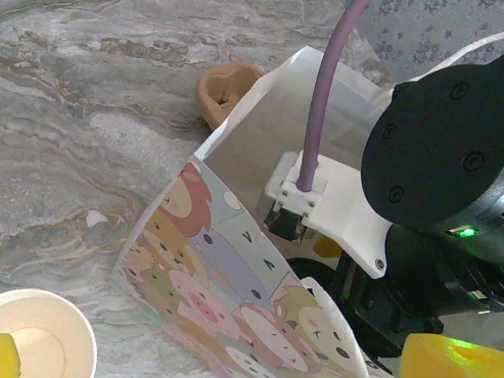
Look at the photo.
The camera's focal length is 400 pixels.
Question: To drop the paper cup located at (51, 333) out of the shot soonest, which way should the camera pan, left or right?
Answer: right

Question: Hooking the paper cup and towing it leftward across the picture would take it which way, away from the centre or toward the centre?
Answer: away from the centre

